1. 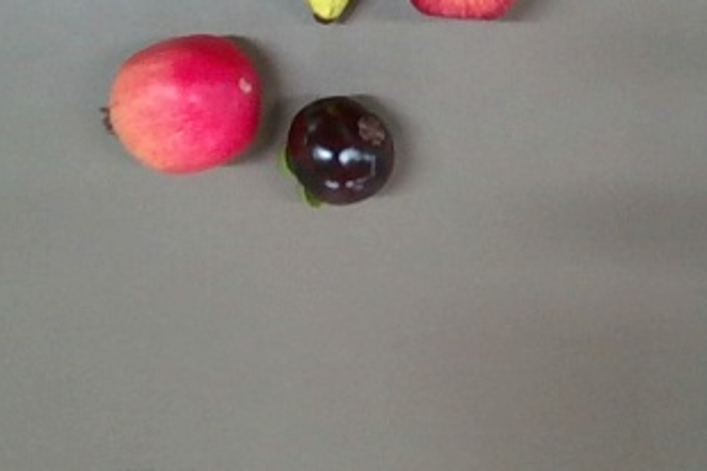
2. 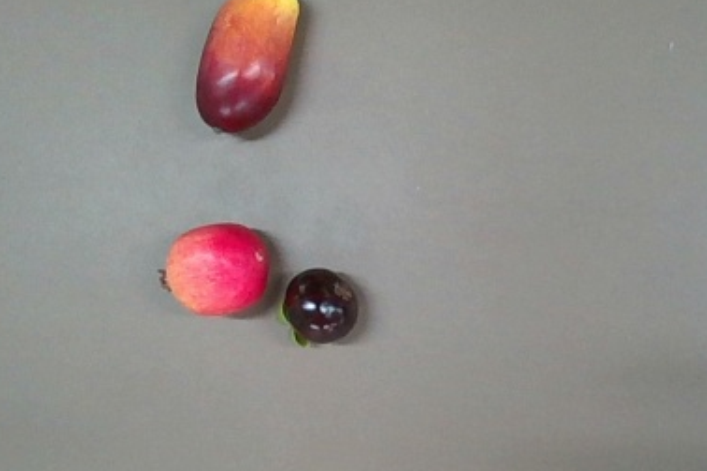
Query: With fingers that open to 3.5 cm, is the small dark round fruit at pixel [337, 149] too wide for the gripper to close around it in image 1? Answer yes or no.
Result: Yes
